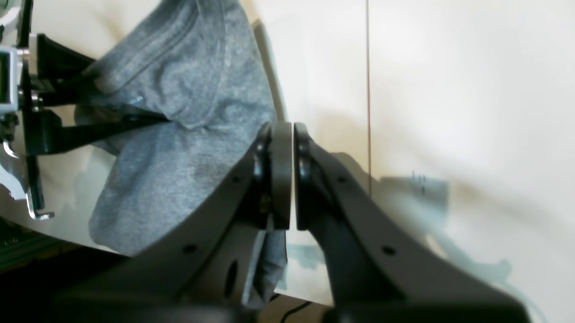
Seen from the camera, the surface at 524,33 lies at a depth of 0.144 m.
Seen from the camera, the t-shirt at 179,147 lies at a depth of 0.250 m.
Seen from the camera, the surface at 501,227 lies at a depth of 0.166 m.
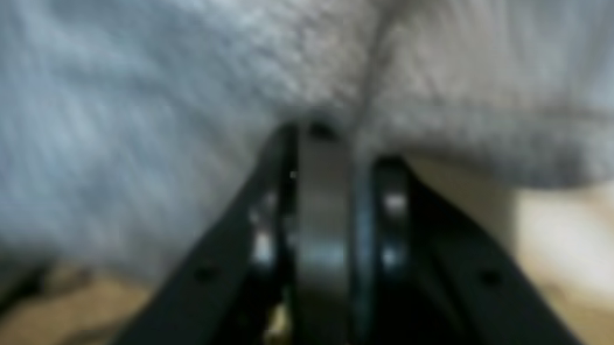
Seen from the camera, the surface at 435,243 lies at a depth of 0.090 m.
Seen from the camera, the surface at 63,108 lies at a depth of 0.148 m.
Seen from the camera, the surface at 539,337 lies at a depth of 0.070 m.
